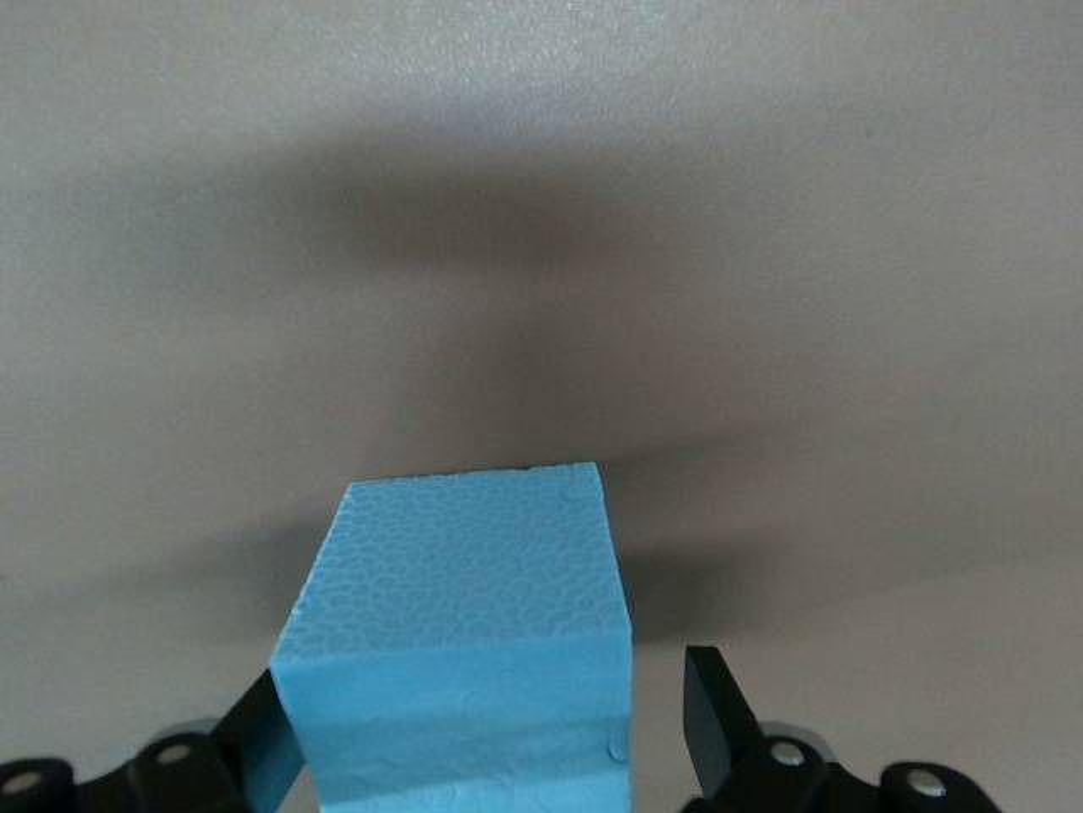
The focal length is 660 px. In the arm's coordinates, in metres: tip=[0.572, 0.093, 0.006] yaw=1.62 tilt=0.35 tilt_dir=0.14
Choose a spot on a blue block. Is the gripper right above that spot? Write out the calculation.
Blue block: at (452, 656)
Where the gripper would land: (506, 618)
Gap right in the image ≈ -0.007 m
Gap up in the image ≈ 0.044 m (as if seen from straight overhead; perspective puts the point's pixel below the landing spot)
Image right, in the arm's axes = (cos(yaw), sin(yaw)) = (cos(1.62), sin(1.62)) = (-0.049, 0.999)
Image up, in the arm's axes = (-sin(yaw), cos(yaw)) = (-0.999, -0.049)
Move = gap right · image right + gap up · image up = -0.007 · (-0.049, 0.999) + 0.044 · (-0.999, -0.049) = (-0.044, -0.009) m
Goal = tip + move = (0.572, 0.093) + (-0.044, -0.009) = (0.528, 0.084) m
Distance to move = √((-0.044)² + (-0.009)²) = 0.045 m
Lined up (within 0.02 m)? 0.045 ≥ 0.02, so no
